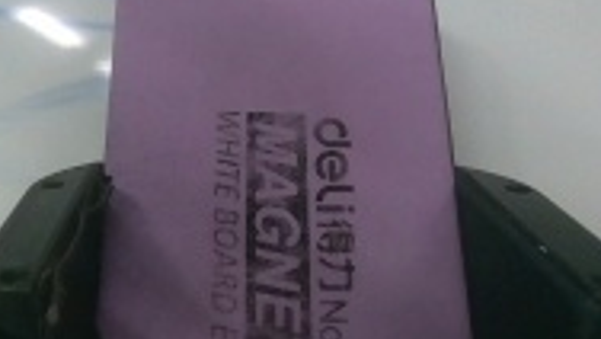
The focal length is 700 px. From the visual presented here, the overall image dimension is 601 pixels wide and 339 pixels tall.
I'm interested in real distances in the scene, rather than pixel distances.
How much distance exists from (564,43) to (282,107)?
0.08m

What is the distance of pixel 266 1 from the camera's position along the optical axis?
9.8 cm

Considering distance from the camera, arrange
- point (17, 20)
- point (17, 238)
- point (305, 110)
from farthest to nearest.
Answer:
point (17, 20), point (305, 110), point (17, 238)

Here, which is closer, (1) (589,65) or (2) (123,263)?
(2) (123,263)

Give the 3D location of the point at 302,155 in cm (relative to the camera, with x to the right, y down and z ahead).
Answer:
(0.0, -0.2, 9.1)

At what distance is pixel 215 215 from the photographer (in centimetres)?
8.7

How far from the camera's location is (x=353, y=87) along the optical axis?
9.4 centimetres

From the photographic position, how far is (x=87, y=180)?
3.39 inches

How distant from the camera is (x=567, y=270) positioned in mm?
73

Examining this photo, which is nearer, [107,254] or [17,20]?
[107,254]

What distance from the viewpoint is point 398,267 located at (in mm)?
87

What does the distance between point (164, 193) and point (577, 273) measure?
0.156 ft

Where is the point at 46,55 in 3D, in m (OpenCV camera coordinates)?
(-0.051, -0.023, 0.134)

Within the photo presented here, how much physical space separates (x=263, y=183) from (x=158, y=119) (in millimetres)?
17

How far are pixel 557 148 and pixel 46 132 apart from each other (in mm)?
97

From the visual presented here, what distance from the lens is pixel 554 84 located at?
0.14 metres

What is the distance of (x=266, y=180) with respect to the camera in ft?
0.29

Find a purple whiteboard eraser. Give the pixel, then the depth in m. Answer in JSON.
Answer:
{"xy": [282, 235], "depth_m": 0.087}
